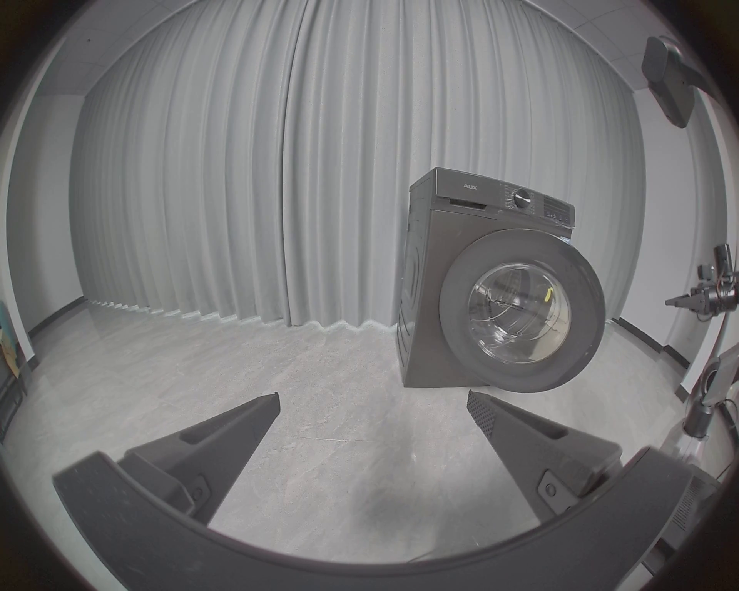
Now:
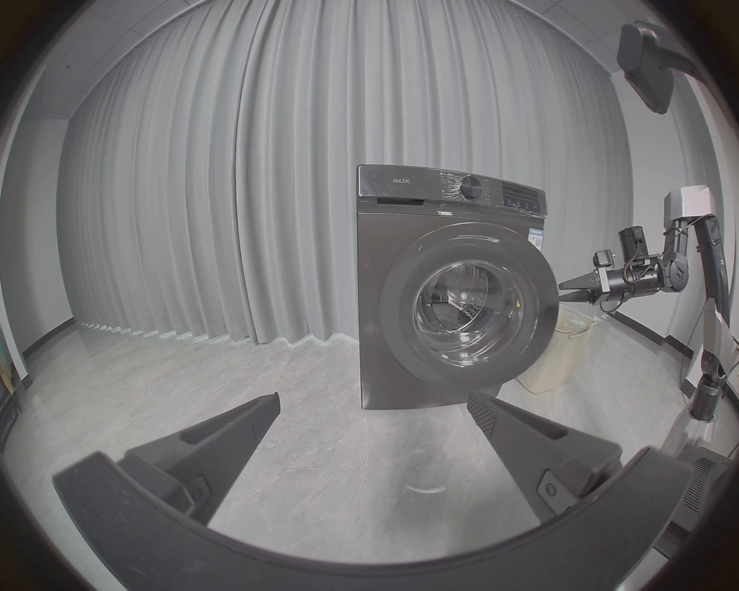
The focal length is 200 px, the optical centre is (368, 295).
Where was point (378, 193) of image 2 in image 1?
[451, 195]
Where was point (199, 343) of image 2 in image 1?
[227, 323]
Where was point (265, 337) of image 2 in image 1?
[299, 320]
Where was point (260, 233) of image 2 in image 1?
[303, 217]
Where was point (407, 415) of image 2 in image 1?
[444, 393]
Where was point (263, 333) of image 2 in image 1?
[297, 315]
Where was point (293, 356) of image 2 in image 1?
[328, 338]
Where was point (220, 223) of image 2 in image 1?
[262, 204]
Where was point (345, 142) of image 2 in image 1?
[394, 137]
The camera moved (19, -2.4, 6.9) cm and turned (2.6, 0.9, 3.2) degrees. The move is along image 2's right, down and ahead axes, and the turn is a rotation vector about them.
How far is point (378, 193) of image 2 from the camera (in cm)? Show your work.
Same point in image 1: (451, 195)
Lens distortion: too large to triangulate
Estimated depth ≈ 45.8 cm
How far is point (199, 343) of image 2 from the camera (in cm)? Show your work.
Same point in image 1: (227, 323)
Lens distortion: too large to triangulate
Estimated depth ≈ 111.5 cm
